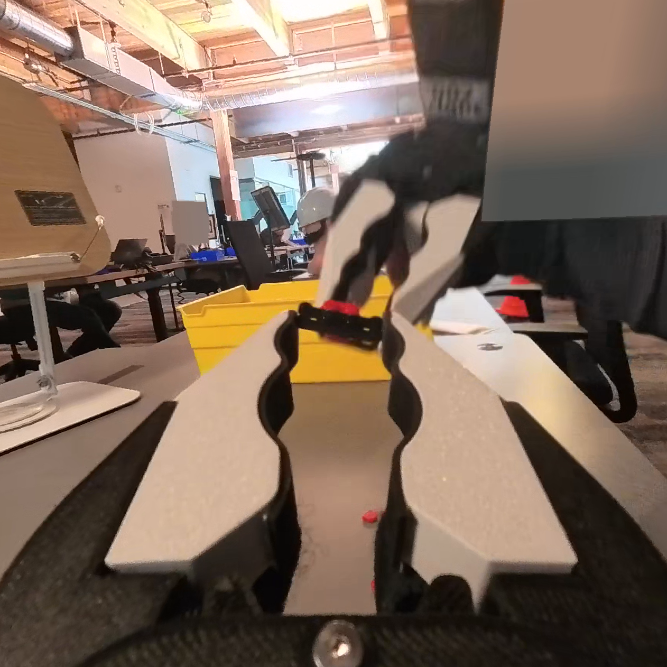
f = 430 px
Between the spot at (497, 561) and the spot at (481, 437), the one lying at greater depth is the spot at (481, 437).
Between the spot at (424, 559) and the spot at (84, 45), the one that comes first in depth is the spot at (424, 559).
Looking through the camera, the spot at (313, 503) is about 0.27 meters away.
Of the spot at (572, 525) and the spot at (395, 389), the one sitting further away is the spot at (395, 389).
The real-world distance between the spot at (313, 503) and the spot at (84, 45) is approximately 5.39 meters.
